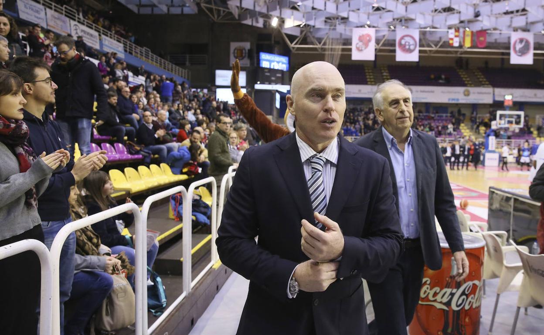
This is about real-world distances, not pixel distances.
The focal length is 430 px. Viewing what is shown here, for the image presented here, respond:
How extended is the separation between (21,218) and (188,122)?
7730mm

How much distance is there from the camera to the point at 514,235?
525cm

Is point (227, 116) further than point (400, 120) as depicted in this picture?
Yes

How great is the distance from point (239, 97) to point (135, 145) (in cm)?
416

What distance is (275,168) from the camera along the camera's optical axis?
131 centimetres

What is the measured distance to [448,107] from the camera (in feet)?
114

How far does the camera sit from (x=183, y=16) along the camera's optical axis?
1037 inches

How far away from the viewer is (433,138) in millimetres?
2361

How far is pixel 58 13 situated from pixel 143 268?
1366 cm

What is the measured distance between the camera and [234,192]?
1.34 metres

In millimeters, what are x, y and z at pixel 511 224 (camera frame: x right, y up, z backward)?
(2976, -707, -5324)

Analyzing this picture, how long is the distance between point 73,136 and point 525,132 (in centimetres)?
3466

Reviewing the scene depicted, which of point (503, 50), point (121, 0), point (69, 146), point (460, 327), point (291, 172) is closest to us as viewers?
point (291, 172)

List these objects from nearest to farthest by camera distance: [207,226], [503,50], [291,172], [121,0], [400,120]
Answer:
[291,172] → [400,120] → [207,226] → [121,0] → [503,50]

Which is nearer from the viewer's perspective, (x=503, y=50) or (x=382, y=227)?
(x=382, y=227)

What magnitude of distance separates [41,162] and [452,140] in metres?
26.3

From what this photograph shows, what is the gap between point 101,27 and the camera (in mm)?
17312

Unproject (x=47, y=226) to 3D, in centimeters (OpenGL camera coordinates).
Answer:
(-111, -29, -213)

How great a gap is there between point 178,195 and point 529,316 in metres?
3.42

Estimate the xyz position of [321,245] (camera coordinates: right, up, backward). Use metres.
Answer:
(0.13, -0.20, -1.10)

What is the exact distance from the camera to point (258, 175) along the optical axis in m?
1.31

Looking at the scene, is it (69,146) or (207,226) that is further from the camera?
(207,226)

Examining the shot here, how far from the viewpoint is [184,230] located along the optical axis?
3086 mm
